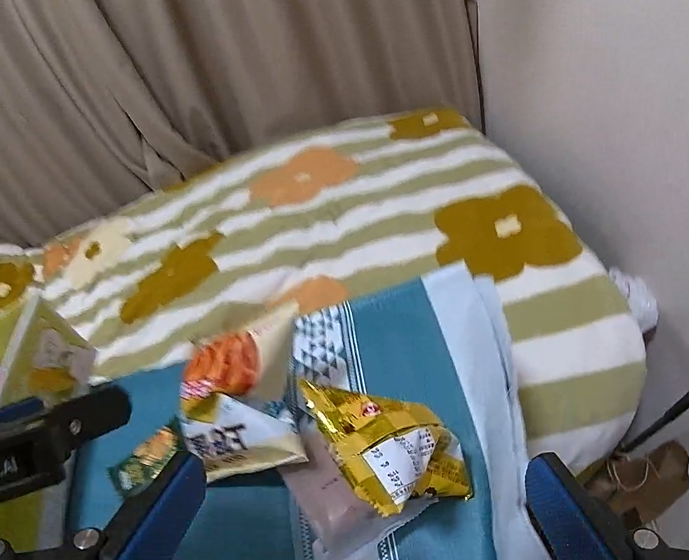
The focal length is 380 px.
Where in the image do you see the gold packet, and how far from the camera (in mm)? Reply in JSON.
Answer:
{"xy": [393, 446], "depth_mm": 164}

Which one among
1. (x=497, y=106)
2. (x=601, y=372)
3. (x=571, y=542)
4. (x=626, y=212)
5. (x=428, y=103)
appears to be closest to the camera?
(x=571, y=542)

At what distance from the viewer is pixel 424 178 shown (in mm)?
824

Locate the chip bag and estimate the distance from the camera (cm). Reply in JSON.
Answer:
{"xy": [232, 415], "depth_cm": 22.6}

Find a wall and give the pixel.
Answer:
(673, 110)

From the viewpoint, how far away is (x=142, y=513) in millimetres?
69

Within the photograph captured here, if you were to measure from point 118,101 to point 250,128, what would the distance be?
1.579 ft

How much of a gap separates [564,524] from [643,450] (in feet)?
2.582

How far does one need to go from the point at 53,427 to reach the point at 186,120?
4.162ft

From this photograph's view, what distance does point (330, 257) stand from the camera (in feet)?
2.332

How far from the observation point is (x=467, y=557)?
179 millimetres

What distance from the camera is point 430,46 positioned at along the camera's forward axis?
1063 millimetres

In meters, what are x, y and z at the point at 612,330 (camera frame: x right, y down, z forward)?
(0.371, 0.055, 0.435)

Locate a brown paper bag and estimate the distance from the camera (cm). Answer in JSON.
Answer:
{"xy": [642, 477], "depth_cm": 44.7}

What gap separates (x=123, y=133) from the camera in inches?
43.42

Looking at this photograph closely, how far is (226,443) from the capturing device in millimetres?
231

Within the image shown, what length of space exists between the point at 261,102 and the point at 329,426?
1.209 m

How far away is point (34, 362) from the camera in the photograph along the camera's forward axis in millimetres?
281

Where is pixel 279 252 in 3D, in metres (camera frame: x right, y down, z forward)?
(-0.130, -0.058, 0.766)

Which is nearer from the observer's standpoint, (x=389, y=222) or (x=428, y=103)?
(x=389, y=222)

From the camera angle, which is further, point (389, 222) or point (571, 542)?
point (389, 222)
